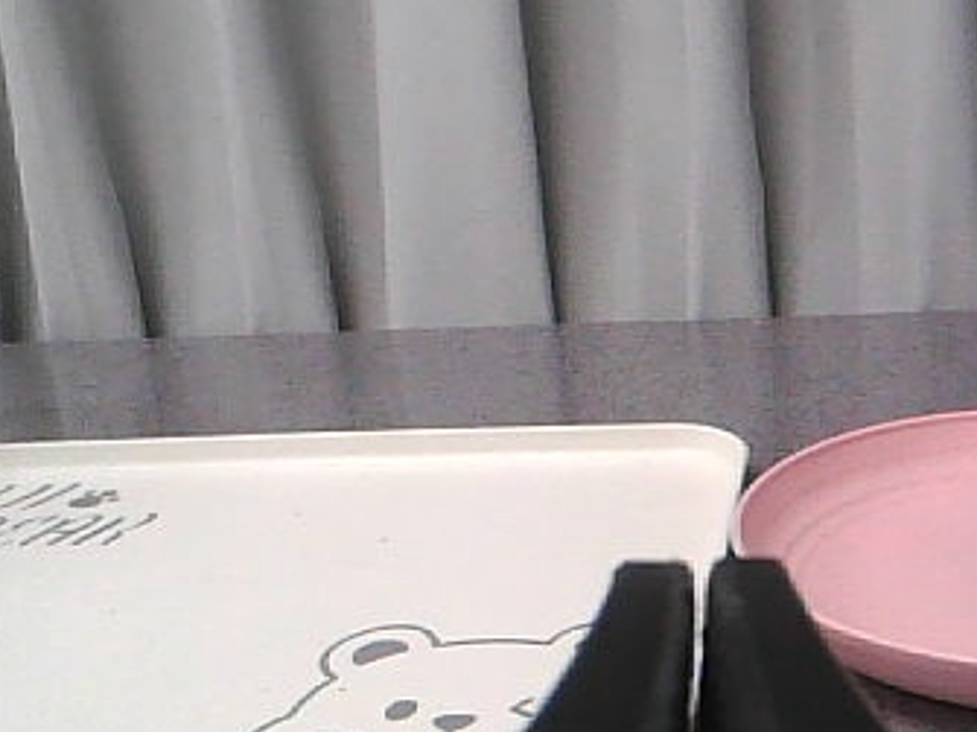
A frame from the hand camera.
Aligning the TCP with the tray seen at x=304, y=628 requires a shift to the left.
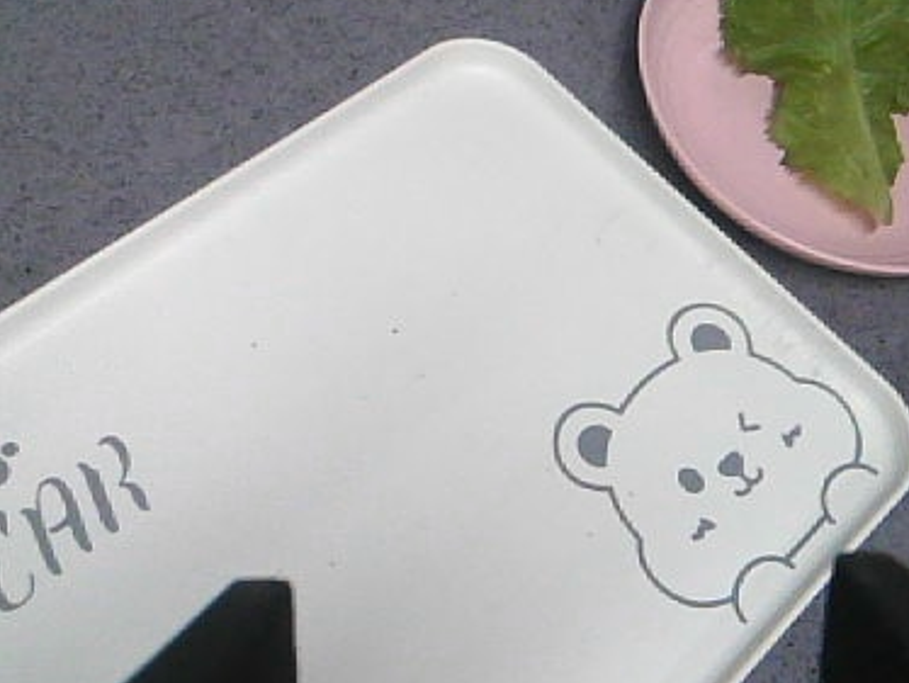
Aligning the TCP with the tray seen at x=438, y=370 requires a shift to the left.
